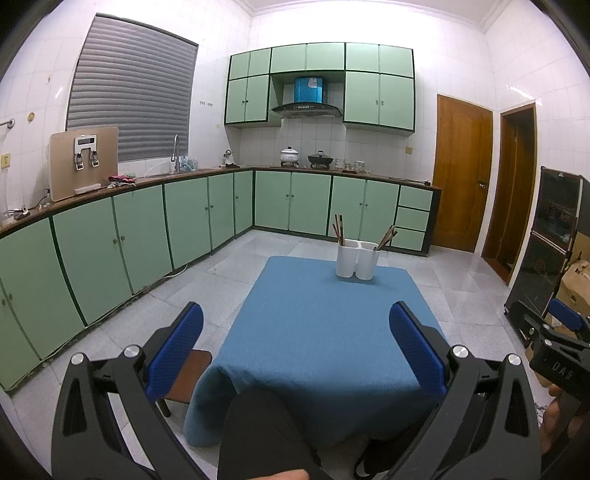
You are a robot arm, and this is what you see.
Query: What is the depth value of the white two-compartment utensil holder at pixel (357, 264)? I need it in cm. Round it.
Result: The white two-compartment utensil holder at pixel (357, 264) sits 80 cm from the camera.
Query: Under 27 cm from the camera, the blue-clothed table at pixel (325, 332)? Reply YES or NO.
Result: NO.
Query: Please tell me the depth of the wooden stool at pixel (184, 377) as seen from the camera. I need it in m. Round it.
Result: The range from the camera to the wooden stool at pixel (184, 377) is 0.62 m.
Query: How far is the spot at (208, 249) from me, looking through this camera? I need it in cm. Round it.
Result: The spot at (208, 249) sits 202 cm from the camera.
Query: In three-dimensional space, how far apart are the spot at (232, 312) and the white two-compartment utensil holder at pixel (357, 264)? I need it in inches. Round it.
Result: The white two-compartment utensil holder at pixel (357, 264) lies at a distance from the spot at (232, 312) of about 36 in.
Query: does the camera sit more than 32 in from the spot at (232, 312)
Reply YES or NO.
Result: YES.
